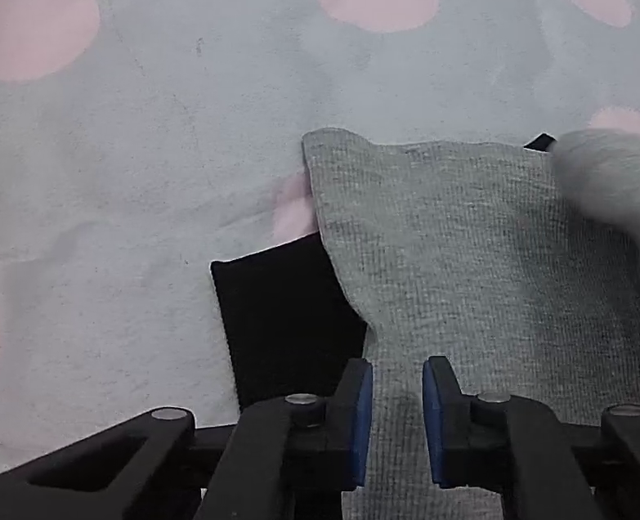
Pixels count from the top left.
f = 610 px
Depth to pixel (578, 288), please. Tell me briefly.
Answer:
0.240 metres or so.
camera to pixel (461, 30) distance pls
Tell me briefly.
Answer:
0.323 metres.
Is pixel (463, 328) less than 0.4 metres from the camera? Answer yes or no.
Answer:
Yes
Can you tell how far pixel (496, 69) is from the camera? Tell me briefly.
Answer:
Roughly 0.315 metres.
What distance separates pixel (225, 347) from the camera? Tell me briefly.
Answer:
The camera is 0.215 metres from pixel (225, 347).
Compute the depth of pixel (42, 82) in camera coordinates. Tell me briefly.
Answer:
It's about 0.241 metres away.
